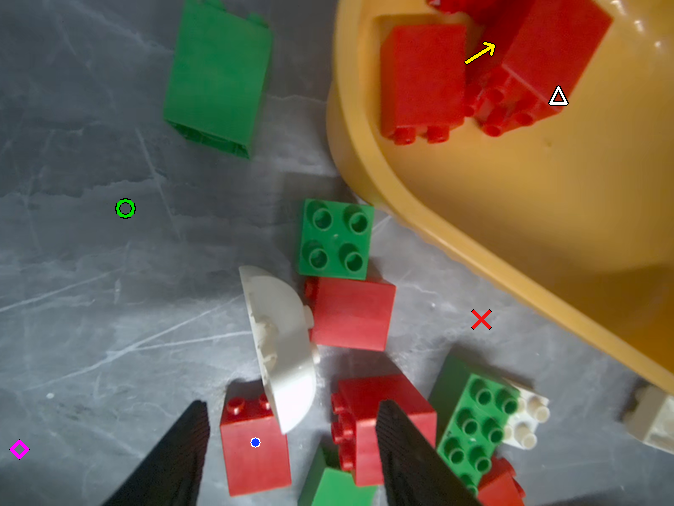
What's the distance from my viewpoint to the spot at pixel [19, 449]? Approx. 4.6 in.
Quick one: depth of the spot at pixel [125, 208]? Approx. 4.7 in.
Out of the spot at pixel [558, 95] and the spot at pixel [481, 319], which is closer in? The spot at pixel [558, 95].
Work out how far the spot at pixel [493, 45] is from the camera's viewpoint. Approx. 5.1 in.
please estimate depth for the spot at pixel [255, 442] Approx. 5.2 in.
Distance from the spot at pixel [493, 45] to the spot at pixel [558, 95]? Approx. 1.3 in.
